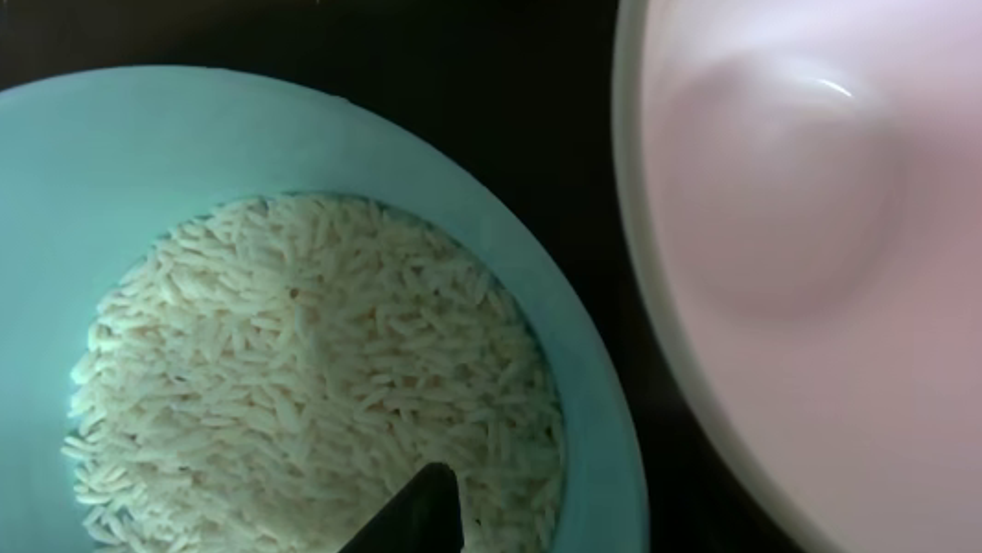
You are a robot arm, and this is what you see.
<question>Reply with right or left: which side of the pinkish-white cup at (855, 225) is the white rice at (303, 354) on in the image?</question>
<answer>left</answer>
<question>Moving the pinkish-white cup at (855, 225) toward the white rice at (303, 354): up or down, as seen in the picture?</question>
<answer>down</answer>
